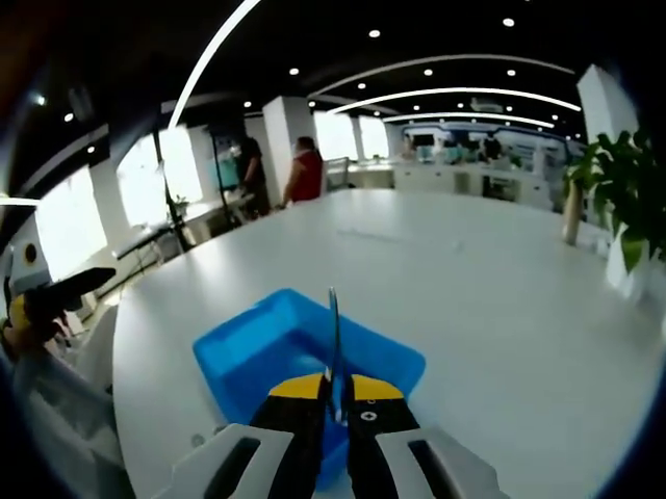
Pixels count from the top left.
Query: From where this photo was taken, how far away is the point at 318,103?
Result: 4.02 m
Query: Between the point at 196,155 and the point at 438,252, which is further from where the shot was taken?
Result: the point at 196,155
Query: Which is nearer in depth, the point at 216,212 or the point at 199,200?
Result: the point at 216,212
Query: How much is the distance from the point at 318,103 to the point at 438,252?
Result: 5.24 m
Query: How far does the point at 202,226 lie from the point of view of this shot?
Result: 2.46 m
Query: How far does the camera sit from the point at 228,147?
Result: 1.61 m
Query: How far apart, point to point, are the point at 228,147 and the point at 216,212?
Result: 0.63 m
